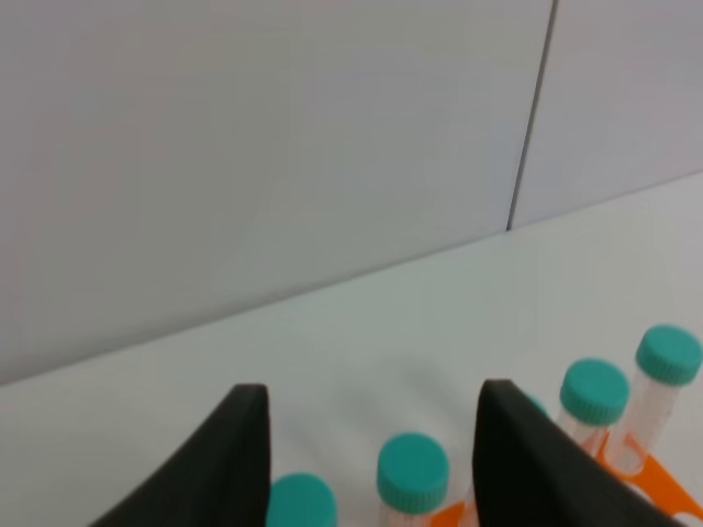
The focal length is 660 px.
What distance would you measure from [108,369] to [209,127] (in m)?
0.15

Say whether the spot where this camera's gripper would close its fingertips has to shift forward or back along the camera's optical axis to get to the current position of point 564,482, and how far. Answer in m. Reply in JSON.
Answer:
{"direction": "back", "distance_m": 0.038}

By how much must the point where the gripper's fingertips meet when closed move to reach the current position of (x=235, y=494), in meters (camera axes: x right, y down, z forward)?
(-0.019, -0.001, -0.037)

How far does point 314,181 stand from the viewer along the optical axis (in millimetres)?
402

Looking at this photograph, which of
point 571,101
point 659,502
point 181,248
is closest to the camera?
point 659,502

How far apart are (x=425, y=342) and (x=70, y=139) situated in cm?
23.0

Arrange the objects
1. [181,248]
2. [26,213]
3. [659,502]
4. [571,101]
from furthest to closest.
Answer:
[571,101]
[181,248]
[26,213]
[659,502]

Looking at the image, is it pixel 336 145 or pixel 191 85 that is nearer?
pixel 191 85

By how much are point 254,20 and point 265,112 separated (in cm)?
4.9

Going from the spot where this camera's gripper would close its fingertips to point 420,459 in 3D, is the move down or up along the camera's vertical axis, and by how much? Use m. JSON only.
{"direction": "down", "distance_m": 0.028}

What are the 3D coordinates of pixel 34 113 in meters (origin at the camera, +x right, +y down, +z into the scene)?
(-0.145, -0.069, 0.302)

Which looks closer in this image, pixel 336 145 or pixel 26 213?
pixel 26 213

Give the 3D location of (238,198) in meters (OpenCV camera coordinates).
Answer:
(-0.068, -0.040, 0.382)

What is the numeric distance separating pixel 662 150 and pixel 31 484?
51.9 centimetres

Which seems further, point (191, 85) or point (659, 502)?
point (191, 85)

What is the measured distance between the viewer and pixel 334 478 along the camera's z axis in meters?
0.34

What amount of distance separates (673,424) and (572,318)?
0.313 ft

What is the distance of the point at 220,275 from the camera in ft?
1.35

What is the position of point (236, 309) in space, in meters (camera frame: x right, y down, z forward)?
(-0.079, 0.027, 0.434)

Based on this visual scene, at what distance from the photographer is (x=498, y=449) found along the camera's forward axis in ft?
0.32

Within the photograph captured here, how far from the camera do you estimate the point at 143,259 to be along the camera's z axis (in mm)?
376

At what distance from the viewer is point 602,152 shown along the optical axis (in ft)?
1.72

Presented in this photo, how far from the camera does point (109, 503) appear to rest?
1.040 feet

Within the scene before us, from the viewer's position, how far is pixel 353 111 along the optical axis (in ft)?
1.26

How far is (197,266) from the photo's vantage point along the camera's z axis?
39.7 cm

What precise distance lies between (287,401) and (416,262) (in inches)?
14.91

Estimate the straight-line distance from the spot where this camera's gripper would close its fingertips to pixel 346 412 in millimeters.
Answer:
250
